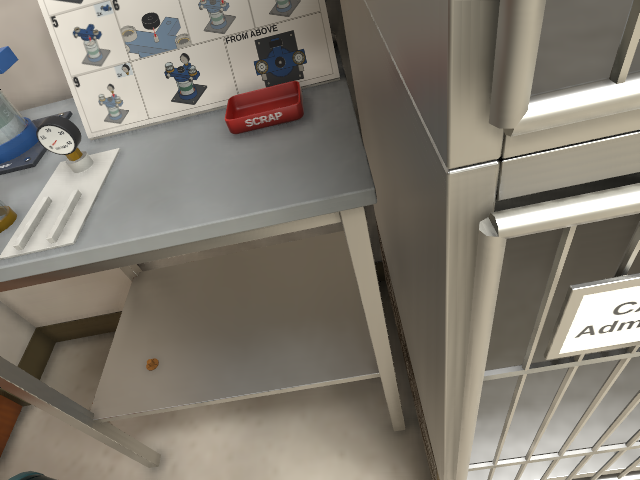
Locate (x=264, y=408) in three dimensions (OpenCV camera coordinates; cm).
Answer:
(-15.4, 46.9, 113.4)

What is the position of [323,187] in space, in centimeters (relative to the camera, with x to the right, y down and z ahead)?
(0.4, -5.9, 45.8)

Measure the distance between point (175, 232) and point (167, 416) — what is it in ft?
3.036

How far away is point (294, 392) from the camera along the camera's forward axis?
45.14 inches

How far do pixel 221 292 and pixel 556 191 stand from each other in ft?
2.891

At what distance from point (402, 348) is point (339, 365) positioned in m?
0.304

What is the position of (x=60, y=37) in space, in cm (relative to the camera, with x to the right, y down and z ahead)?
(-39.8, -31.1, 62.5)

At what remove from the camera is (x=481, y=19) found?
142 millimetres

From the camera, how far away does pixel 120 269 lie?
1221mm

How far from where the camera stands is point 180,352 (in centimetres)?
95.7

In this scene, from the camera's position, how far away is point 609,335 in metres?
0.268

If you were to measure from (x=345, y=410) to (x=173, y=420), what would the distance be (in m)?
0.499

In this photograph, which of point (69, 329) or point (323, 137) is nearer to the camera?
point (323, 137)

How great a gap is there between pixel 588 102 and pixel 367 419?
1042 millimetres

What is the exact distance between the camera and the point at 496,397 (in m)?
0.717

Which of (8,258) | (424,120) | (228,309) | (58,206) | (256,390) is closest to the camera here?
(424,120)

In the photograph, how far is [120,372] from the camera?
95.5cm

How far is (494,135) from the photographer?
0.580ft

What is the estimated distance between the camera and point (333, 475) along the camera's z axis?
3.226 ft

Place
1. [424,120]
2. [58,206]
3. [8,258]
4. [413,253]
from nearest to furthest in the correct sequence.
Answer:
[424,120]
[413,253]
[8,258]
[58,206]

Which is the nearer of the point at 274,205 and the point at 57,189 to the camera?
the point at 274,205

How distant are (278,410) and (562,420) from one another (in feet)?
2.310

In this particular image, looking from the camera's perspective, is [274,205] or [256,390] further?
[256,390]
